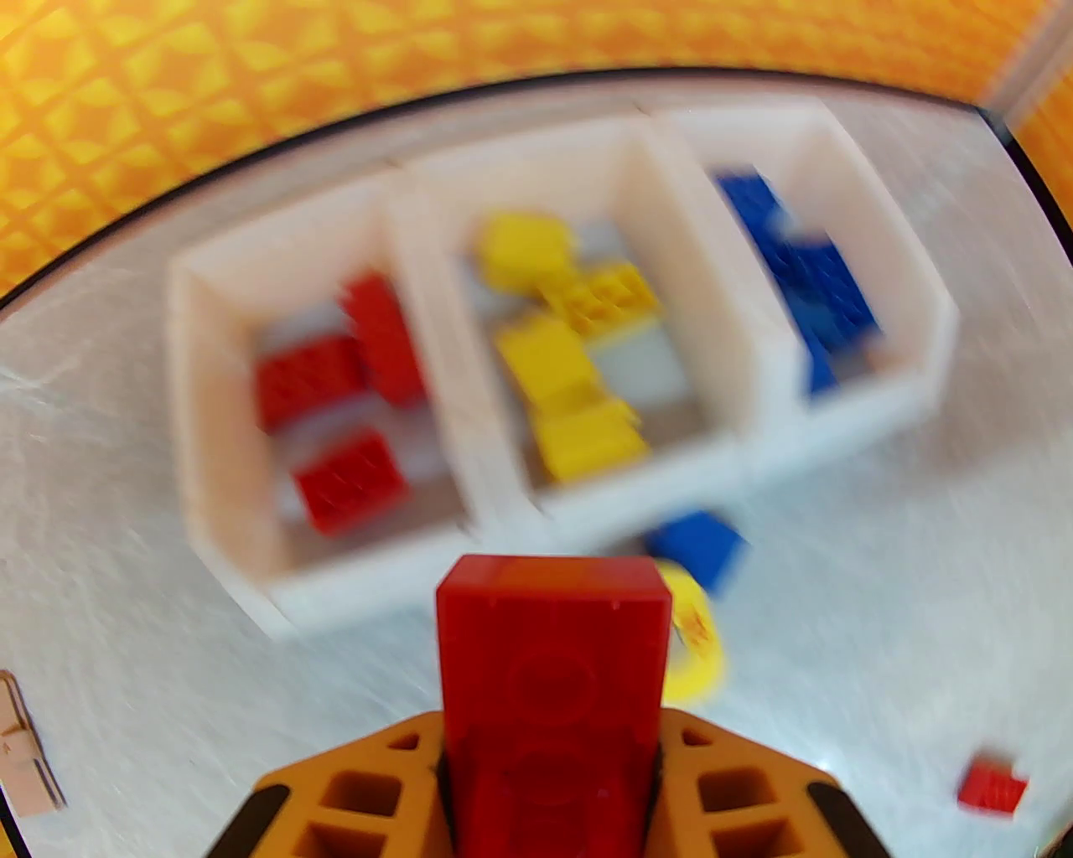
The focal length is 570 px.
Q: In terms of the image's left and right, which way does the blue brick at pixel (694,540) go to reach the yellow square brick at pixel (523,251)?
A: left
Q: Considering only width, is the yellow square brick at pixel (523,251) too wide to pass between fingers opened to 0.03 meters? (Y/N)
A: Y
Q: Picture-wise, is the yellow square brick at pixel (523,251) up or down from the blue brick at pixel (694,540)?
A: up
